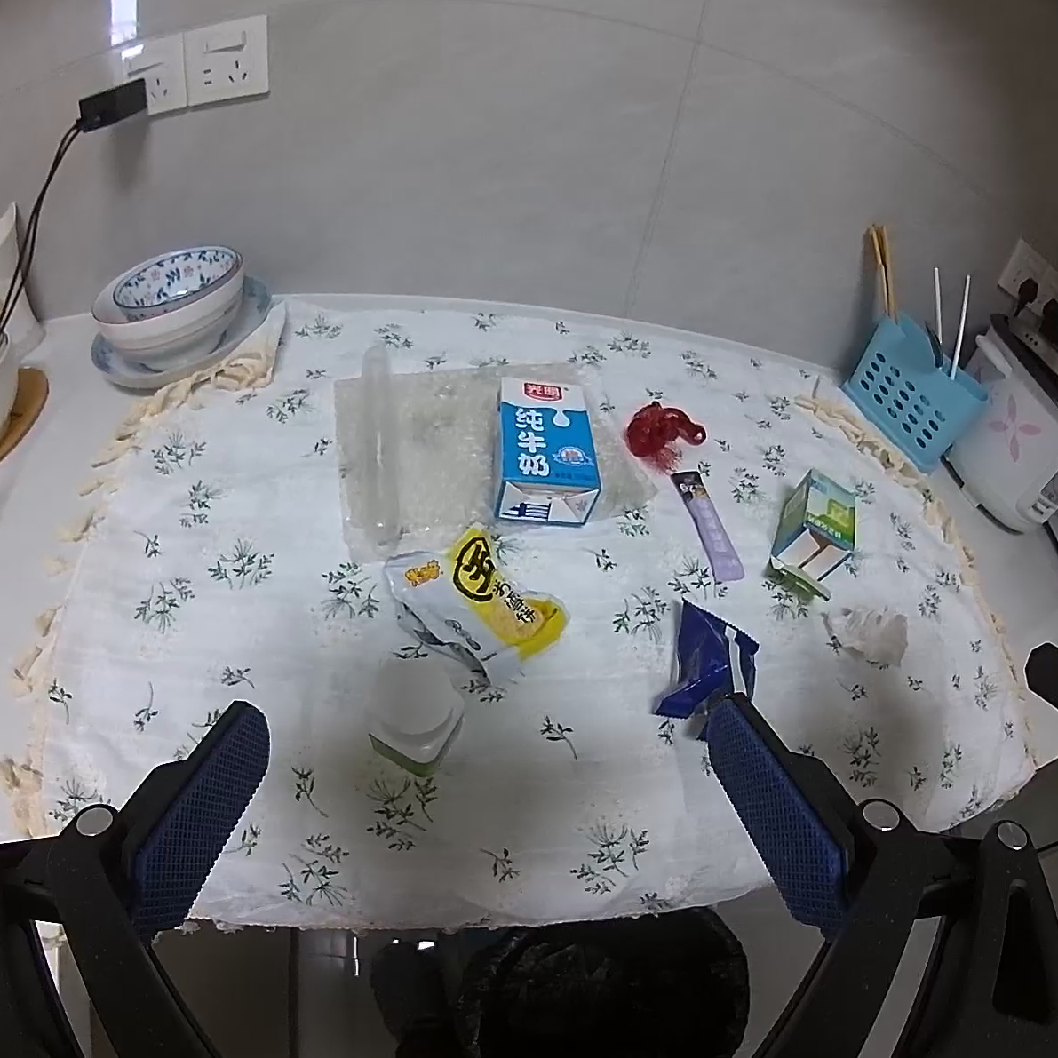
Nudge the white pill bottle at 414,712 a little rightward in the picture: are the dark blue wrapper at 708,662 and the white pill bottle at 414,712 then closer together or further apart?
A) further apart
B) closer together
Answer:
B)
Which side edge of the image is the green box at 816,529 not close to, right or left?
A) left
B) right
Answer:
A)
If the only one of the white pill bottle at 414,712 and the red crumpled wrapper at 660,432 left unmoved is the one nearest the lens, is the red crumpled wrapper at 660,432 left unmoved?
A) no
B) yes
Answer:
A)
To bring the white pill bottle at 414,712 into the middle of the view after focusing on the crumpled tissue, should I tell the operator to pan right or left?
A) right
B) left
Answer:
B)
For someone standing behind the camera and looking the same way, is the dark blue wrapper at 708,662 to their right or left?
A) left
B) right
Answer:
B)
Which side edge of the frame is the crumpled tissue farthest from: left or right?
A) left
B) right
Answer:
A)
